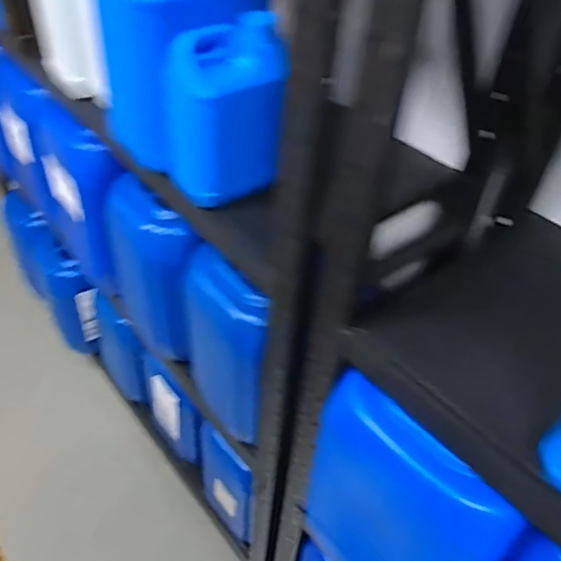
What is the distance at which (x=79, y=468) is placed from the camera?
6.102 feet

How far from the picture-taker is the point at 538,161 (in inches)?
33.16

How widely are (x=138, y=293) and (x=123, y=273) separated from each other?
0.05 m

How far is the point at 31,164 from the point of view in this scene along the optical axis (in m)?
1.40

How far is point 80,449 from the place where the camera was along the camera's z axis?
1.90 meters

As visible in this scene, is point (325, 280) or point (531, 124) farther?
point (531, 124)

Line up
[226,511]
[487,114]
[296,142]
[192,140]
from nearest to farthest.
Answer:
[296,142] < [192,140] < [487,114] < [226,511]

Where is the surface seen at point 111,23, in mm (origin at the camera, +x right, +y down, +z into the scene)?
(-233, -352, 787)

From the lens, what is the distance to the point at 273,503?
43.47 inches

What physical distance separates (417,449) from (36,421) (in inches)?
65.80

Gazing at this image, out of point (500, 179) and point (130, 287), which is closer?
point (500, 179)

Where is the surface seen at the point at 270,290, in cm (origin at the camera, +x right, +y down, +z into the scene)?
(-1.5, 1.4, 77.0)

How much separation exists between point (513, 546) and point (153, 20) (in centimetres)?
75.0

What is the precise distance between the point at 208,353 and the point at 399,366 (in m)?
0.48

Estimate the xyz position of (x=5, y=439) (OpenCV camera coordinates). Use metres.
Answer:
(-0.910, 0.526, 1.858)

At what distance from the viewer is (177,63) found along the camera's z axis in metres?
0.71

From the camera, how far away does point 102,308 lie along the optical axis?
166.1cm

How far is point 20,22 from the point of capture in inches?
45.45

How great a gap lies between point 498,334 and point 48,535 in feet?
5.23

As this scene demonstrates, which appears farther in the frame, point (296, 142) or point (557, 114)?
point (557, 114)

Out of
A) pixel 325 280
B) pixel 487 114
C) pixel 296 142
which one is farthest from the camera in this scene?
pixel 487 114

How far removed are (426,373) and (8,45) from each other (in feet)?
3.68

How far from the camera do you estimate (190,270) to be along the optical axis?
0.96 meters
